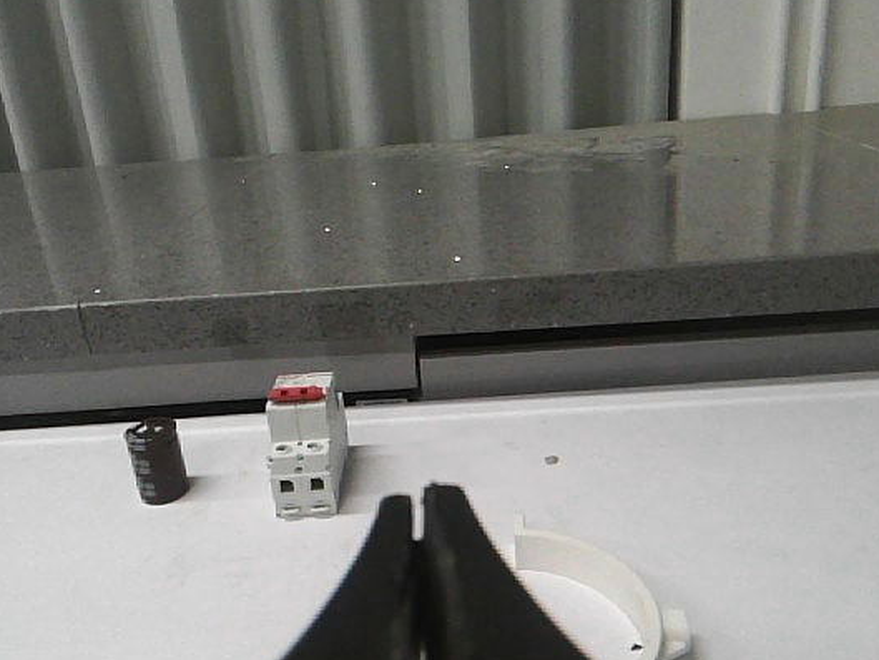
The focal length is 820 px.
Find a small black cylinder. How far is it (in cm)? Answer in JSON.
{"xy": [157, 461], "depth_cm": 49.8}
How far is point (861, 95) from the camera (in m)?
1.12
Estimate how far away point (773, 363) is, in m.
0.59
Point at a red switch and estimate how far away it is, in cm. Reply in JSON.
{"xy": [301, 394], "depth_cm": 47.4}
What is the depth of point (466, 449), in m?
0.54
